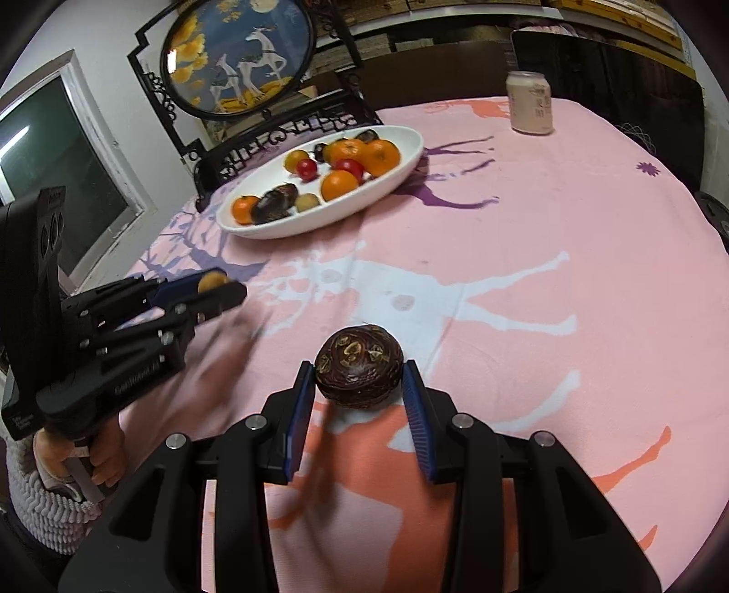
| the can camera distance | 9.8 in |
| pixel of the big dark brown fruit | (359, 373) |
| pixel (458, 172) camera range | 10.0 in |
